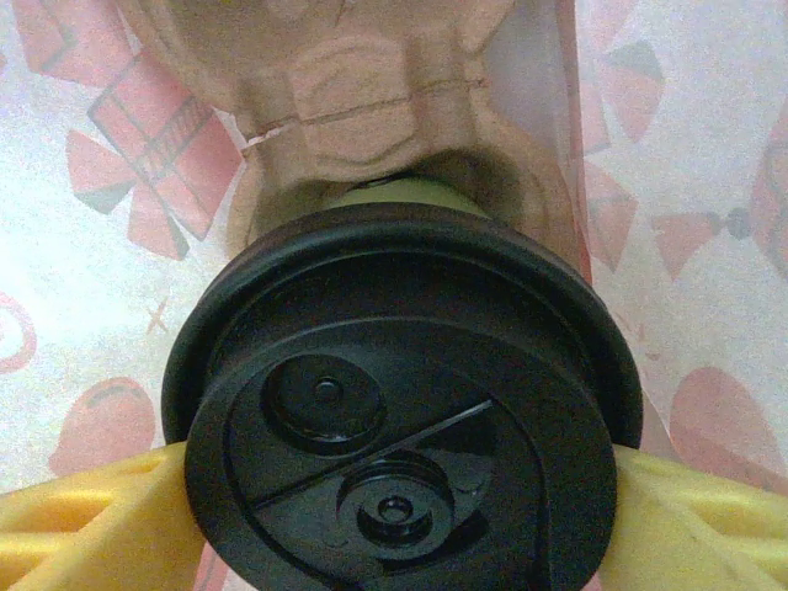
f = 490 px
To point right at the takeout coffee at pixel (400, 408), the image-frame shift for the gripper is up.
